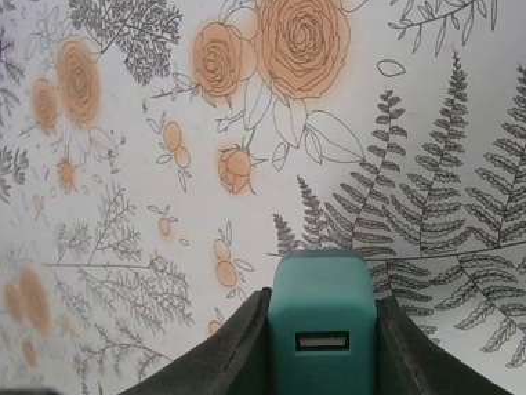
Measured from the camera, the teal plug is 124 mm away.
